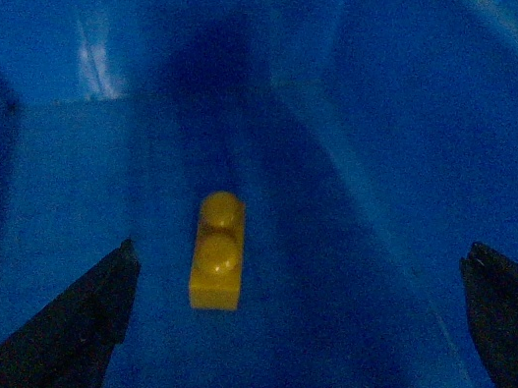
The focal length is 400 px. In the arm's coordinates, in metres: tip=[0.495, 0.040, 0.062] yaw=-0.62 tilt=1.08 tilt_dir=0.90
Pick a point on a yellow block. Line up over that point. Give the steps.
Yellow block: at (218, 253)
Spot straight below the gripper: (254, 352)
Offset right in the image ≈ -0.023 m
Offset up in the image ≈ 0.048 m
Image right, in the arm's axes = (cos(yaw), sin(yaw)) = (cos(-0.62), sin(-0.62)) = (0.814, -0.581)
Image up, in the arm's axes = (-sin(yaw), cos(yaw)) = (0.581, 0.814)
Move = offset right · image right + offset up · image up = -0.023 · (0.814, -0.581) + 0.048 · (0.581, 0.814) = (0.009, 0.052) m
New position = tip + move = (0.495, 0.040) + (0.009, 0.052) = (0.504, 0.092) m
Distance to move = √(0.009² + 0.052²) = 0.053 m
Lined up already (within 0.02 m)? 0.053 ≥ 0.02, so no
